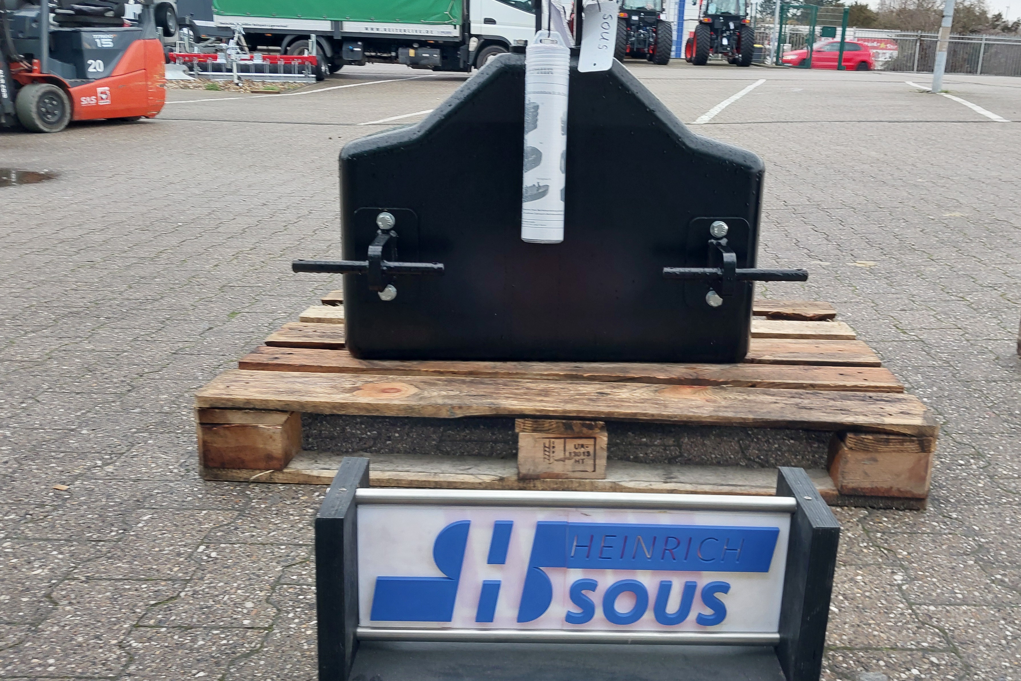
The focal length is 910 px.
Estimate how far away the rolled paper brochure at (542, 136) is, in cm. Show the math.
Edge pixels: (548, 31), (542, 243)
Physical size ≈ 36.3 cm
Size in pixels = √((548 - 542)² + (243 - 31)²) = 212 px
Depth = focal length × physical size / size in pixels = 910 × 36.3 / 212 = 155.8 cm
